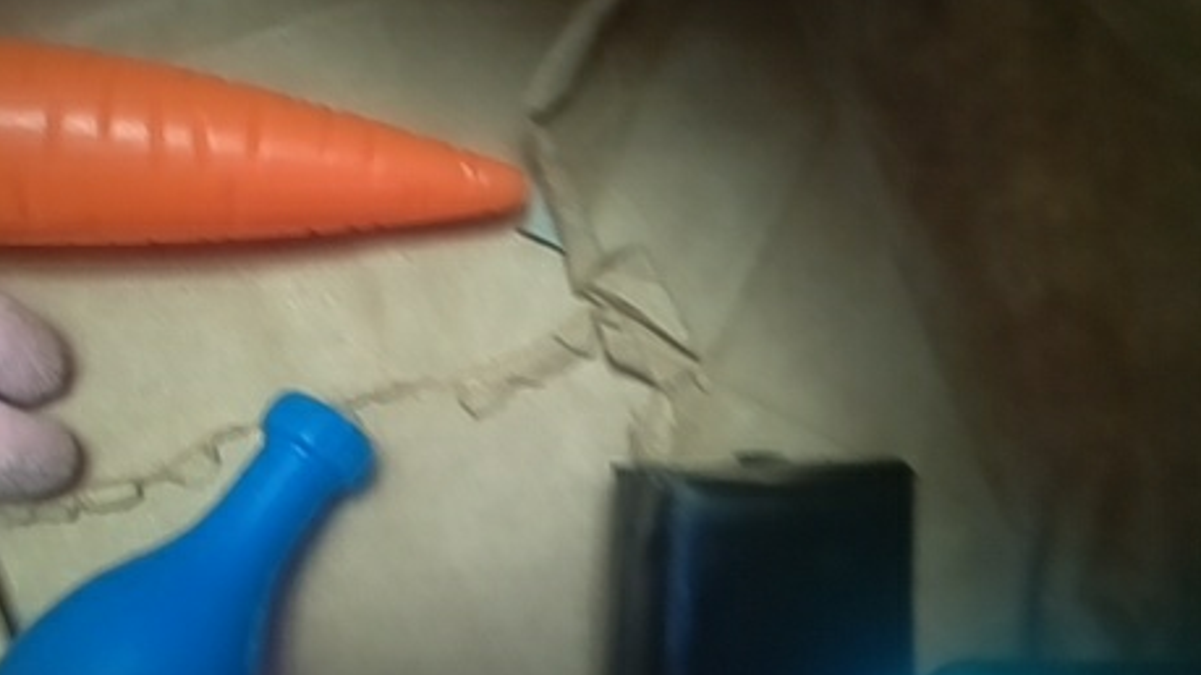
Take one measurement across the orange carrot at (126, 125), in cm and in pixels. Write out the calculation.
Physical span ~ 2.6 cm
Opposite edges: (126, 58), (126, 247)
Apparent span = 247 - 58 = 189 px
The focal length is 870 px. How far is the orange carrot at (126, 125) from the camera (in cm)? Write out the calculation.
Distance = focal length * physical span / apparent span = 870 * 2.6 / 189 = 12.0 cm
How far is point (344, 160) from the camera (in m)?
0.123
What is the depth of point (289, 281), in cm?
13.7
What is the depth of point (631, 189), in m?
0.141
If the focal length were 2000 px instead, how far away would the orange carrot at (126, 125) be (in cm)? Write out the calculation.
Distance = focal length * physical span / apparent span = 2000 * 2.6 / 189 = 27.5 cm
